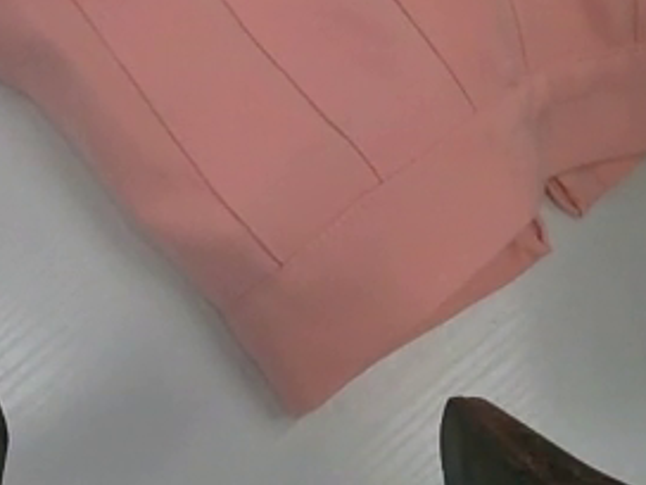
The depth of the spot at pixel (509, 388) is 0.32 metres.
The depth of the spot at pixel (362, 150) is 0.28 metres.
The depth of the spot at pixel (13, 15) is 0.26 metres.
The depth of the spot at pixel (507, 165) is 0.30 metres.
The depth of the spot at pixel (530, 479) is 0.10 metres.
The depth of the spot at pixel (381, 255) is 0.28 metres.
